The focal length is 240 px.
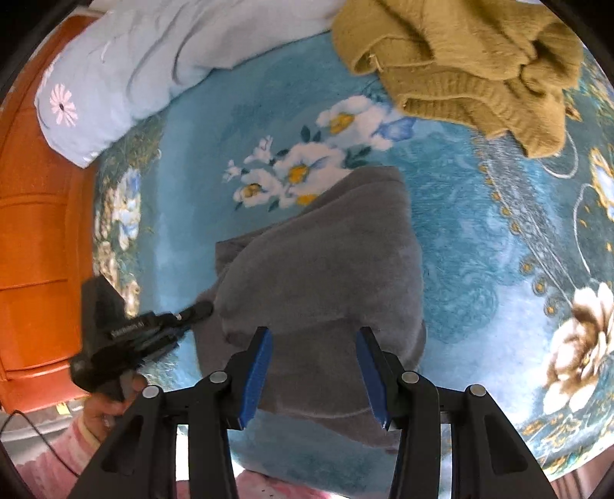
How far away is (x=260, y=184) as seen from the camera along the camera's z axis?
0.873 ft

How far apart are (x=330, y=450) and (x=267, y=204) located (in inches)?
13.73

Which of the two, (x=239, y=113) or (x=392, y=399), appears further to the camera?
(x=239, y=113)

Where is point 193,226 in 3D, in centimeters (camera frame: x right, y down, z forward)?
(-17.4, -5.9, 32.2)

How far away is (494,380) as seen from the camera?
0.162 meters

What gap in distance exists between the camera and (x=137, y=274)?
0.417 m

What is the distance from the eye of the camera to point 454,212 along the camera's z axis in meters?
0.175

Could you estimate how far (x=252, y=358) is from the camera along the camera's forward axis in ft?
0.318

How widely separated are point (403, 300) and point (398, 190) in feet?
0.284

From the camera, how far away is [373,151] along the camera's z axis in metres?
0.203

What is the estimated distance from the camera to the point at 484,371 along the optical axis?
168 mm

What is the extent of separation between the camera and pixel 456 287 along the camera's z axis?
0.590 feet

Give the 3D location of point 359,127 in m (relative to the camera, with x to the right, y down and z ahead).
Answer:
(0.051, -0.140, 0.206)

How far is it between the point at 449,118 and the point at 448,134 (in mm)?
17

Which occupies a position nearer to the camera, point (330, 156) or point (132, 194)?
point (330, 156)

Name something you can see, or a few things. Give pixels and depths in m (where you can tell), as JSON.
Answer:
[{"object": "teal flowered blanket", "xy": [499, 238], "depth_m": 0.158}, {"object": "pale blue pillow", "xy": [154, 58]}, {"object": "orange wooden headboard", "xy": [38, 230]}, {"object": "crumpled mustard knit sweater", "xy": [461, 58]}, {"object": "grey garment", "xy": [326, 261]}]

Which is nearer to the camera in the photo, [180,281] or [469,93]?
[469,93]

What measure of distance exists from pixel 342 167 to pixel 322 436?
343mm
